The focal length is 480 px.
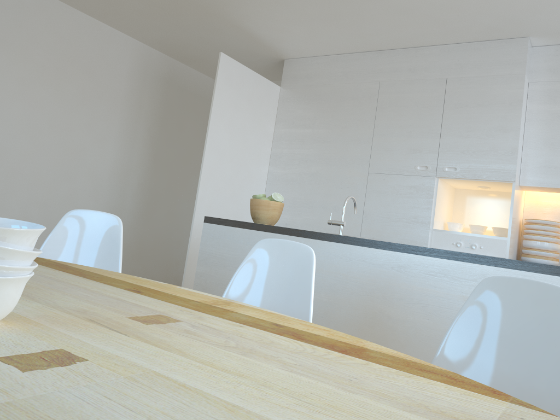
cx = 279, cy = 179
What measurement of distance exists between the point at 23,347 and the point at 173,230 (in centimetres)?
521

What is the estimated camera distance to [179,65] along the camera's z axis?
5.68 metres

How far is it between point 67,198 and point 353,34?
120 inches

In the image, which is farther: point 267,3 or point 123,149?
point 123,149

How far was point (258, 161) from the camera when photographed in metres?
4.81

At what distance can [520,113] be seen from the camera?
12.3 ft

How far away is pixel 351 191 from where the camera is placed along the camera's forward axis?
14.5 ft

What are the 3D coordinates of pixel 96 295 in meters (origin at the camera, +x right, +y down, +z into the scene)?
(-0.42, 0.26, 1.11)

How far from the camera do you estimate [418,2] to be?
3.51m

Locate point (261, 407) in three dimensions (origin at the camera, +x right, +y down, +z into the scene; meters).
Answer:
(-0.02, 0.27, 0.57)

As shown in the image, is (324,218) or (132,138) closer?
(324,218)

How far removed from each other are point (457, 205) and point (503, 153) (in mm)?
820

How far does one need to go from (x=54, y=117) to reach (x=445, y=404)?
4507 millimetres

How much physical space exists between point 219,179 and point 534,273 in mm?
2897

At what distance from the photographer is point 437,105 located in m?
4.11

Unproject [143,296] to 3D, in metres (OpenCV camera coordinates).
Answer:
(-0.33, 0.28, 1.18)

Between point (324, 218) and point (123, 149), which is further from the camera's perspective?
point (123, 149)

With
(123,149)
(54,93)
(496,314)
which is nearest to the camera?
(496,314)

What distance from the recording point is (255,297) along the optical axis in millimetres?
1754

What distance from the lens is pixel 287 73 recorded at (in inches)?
198

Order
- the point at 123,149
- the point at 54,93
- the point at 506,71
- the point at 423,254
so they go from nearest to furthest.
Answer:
the point at 423,254 < the point at 506,71 < the point at 54,93 < the point at 123,149

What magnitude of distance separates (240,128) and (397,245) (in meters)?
2.59

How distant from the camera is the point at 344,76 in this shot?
4653mm
